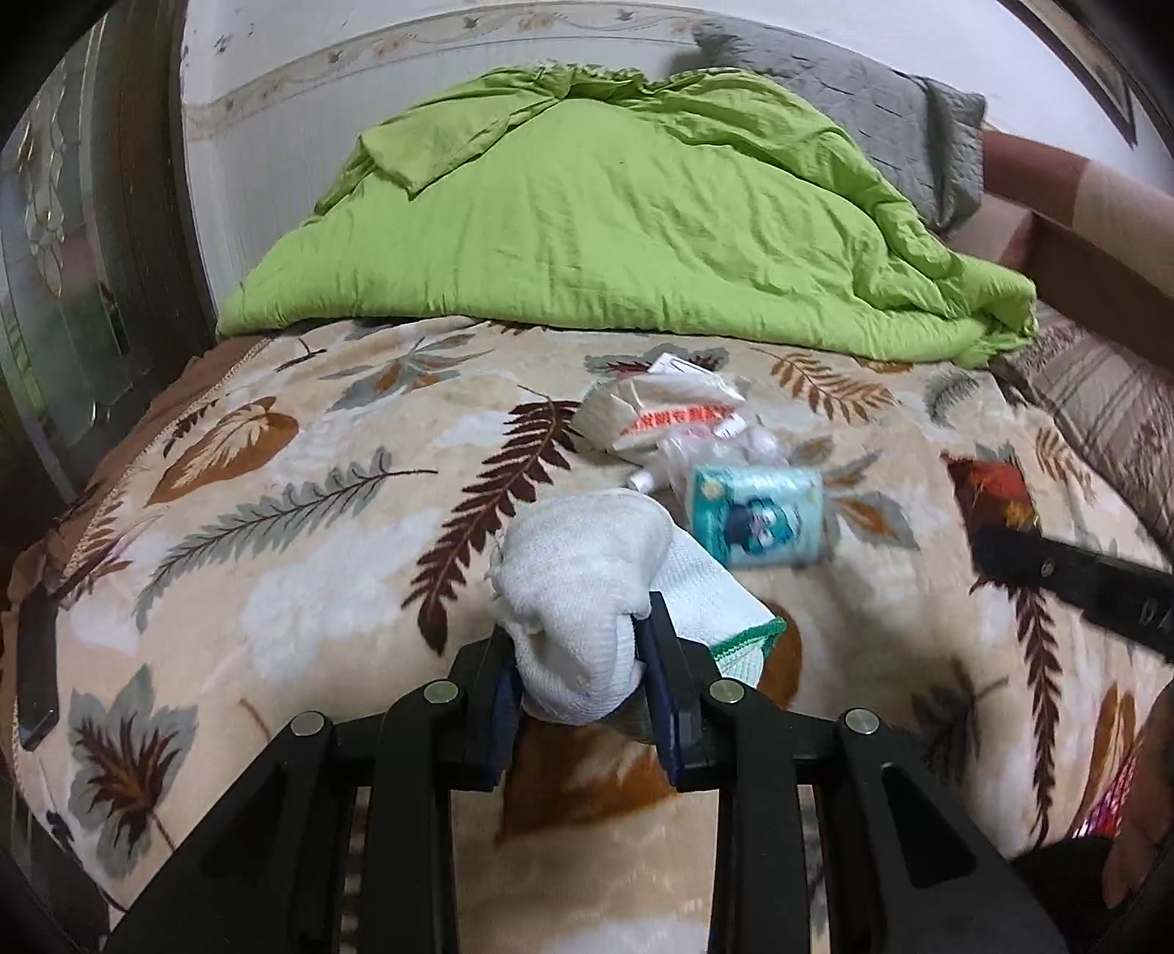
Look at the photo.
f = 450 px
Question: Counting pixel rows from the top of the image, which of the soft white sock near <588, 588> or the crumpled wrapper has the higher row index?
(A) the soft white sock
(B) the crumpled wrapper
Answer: (A) the soft white sock

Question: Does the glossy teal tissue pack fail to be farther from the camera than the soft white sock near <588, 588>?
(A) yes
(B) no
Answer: (B) no

